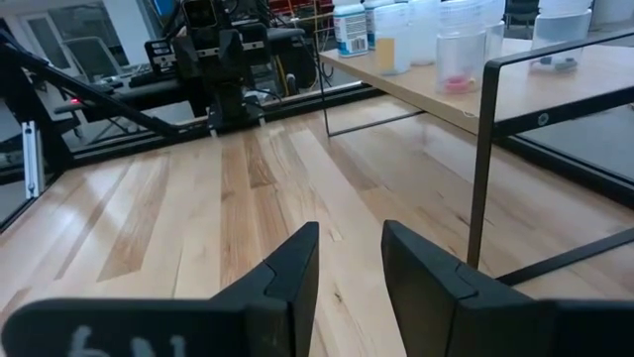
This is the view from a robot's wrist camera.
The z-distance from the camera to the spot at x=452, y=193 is 0.389 metres.
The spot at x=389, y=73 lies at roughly 0.334 metres from the camera.
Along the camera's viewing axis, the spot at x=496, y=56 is 0.249 metres out.
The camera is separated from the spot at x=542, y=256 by 0.285 metres.
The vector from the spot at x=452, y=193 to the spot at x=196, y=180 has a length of 0.387 metres.
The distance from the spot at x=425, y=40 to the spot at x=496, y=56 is 0.106 metres.
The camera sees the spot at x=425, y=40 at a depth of 0.338 metres.
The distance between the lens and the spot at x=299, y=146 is 0.588 metres.
